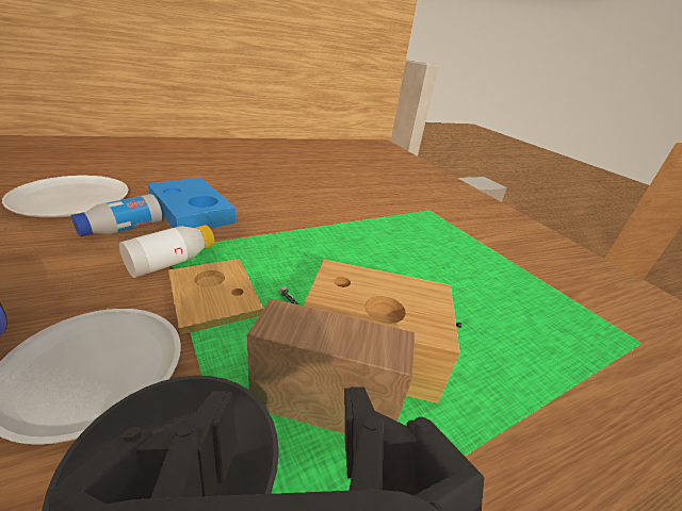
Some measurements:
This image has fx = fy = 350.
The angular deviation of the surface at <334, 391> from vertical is 0 deg.
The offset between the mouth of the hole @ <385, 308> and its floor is 1.6 cm.
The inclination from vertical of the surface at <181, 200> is 90 deg.
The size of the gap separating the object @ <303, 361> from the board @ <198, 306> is 7.2 cm.
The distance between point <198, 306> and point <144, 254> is 9.4 cm.
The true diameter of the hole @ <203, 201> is 4.4 cm.
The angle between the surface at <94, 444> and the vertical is 13 deg.
